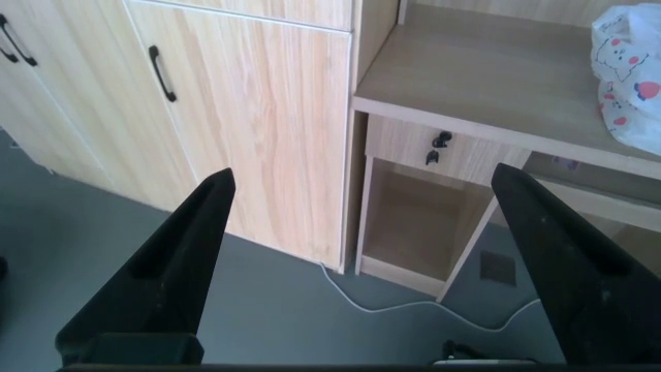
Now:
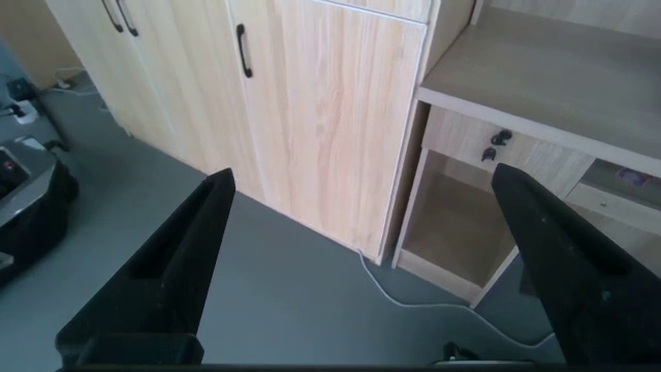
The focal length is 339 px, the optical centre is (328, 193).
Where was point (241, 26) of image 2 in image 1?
[153, 48]
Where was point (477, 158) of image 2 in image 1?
[422, 162]
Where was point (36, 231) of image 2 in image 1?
out of view
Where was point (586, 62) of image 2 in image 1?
[511, 54]
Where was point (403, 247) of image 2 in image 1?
[363, 254]
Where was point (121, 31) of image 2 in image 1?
[16, 61]
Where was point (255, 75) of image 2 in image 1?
[179, 99]
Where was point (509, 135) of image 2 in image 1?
[449, 137]
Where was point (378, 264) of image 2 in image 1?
[341, 273]
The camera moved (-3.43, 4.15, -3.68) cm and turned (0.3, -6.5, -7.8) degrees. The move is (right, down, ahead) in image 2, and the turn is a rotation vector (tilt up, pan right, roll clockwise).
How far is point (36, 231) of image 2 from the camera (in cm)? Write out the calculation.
Match in image 1: out of view, so can't triangulate
Estimated depth ≈ 106.5 cm
